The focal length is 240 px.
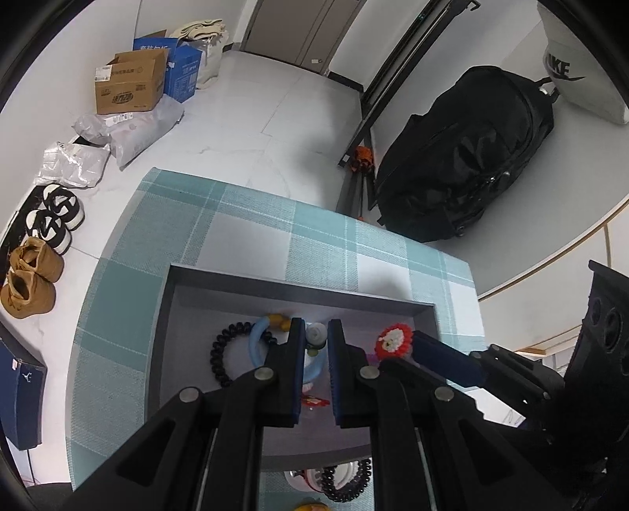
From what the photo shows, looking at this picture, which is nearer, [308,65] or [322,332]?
[322,332]

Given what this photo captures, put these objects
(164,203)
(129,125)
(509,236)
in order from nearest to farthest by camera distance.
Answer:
(164,203), (509,236), (129,125)

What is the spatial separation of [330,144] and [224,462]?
1.257 metres

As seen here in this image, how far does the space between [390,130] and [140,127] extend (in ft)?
3.388

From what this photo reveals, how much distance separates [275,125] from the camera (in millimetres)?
1020

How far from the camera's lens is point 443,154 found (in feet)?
1.124

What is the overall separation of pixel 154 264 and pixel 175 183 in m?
0.088

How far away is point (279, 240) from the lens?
0.216 m

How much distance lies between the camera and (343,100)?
4.985 ft

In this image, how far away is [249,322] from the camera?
0.541 ft

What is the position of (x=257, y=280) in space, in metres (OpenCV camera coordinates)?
(-0.030, 0.007, 0.125)

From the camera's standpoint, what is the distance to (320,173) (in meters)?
0.961

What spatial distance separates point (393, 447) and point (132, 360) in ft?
0.531

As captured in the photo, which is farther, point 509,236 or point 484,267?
point 484,267

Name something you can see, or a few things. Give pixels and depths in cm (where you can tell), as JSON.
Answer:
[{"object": "red flower", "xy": [393, 339], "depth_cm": 11.8}, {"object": "black coil bracelet", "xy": [217, 357]}, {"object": "grey tray", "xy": [299, 289], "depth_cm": 13.4}, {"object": "black bag", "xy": [464, 153], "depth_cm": 30.7}, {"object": "light blue ring band", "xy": [254, 342]}]

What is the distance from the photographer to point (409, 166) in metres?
0.429

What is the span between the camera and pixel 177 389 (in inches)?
4.97

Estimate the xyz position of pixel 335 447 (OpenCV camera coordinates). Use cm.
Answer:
(1.6, 13.3, 14.4)
